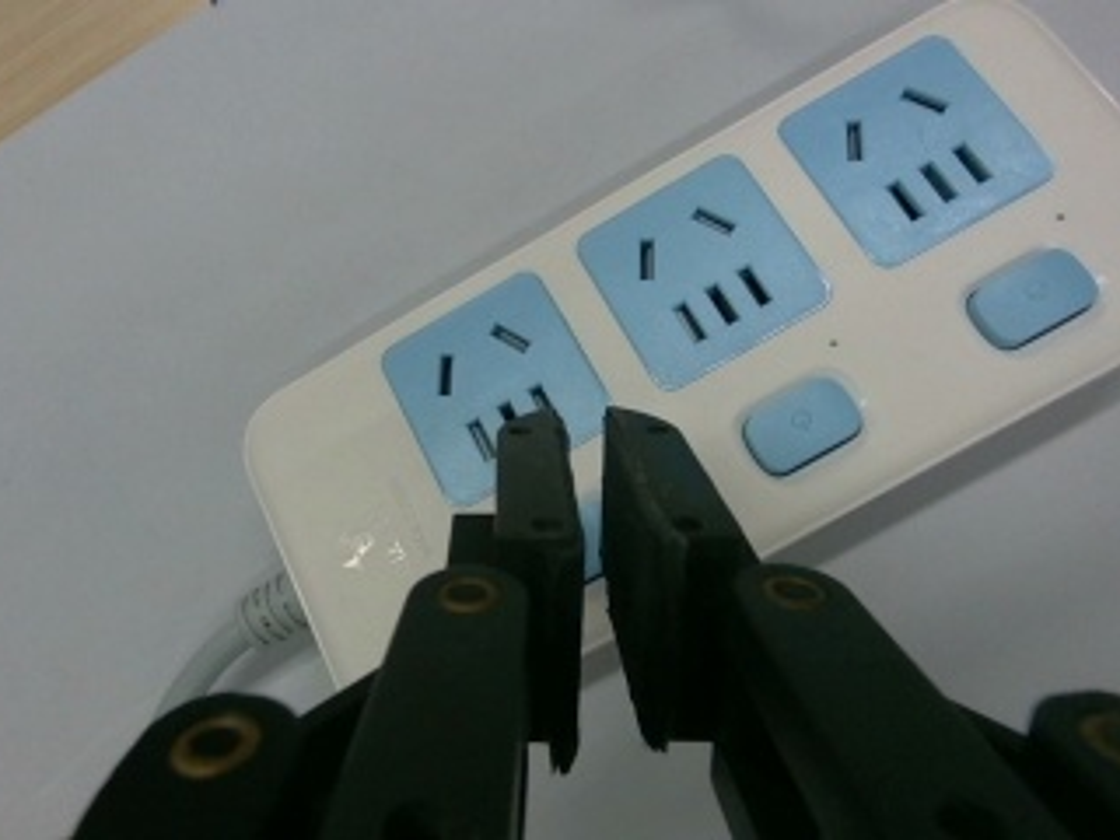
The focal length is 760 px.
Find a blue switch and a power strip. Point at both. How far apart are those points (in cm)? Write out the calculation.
Blue switch: at (803, 425), depth ≈ 12.4 cm
Power strip: at (932, 239), depth ≈ 12.7 cm
Offset across the image ≈ 3.9 cm
Depth offset = 12.7 - 12.4 = 0.3 cm
Total distance = √(offset across the image² + depth offset²) = √(3.9² + 0.3²) = 3.9 cm
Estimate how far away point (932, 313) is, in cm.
12.5
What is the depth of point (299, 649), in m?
0.17
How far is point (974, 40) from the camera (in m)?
0.13
